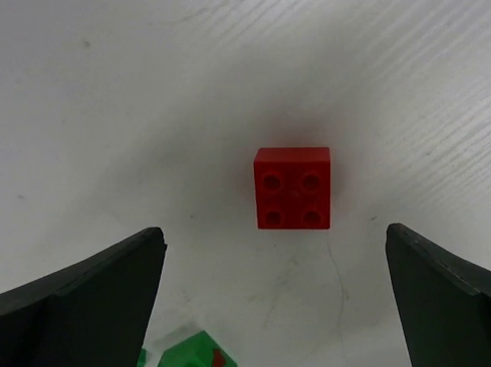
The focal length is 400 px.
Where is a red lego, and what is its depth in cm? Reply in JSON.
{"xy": [291, 174], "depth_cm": 16.3}
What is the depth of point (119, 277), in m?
0.111
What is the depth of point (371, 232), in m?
0.193
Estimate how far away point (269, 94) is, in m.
0.170
